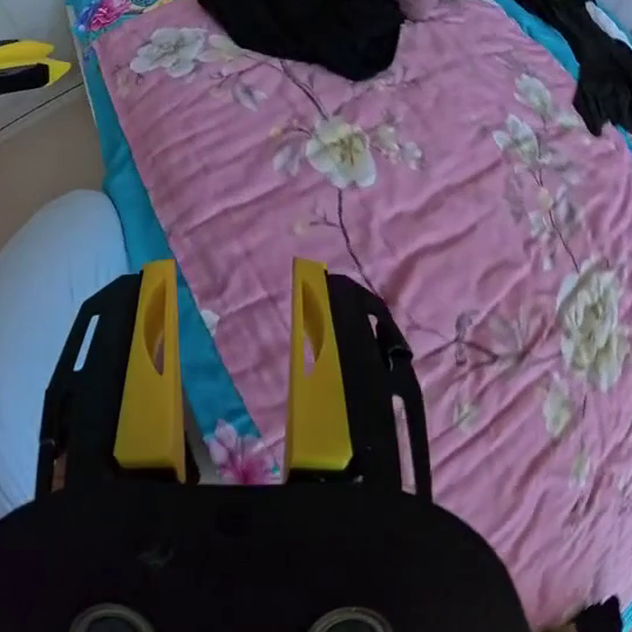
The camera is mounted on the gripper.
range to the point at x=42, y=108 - 85.8 centimeters
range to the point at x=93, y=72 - 38.3 centimeters
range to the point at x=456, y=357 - 35.5 centimeters
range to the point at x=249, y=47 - 35.6 centimeters
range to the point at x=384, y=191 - 36.4 centimeters
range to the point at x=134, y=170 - 34.9 centimeters
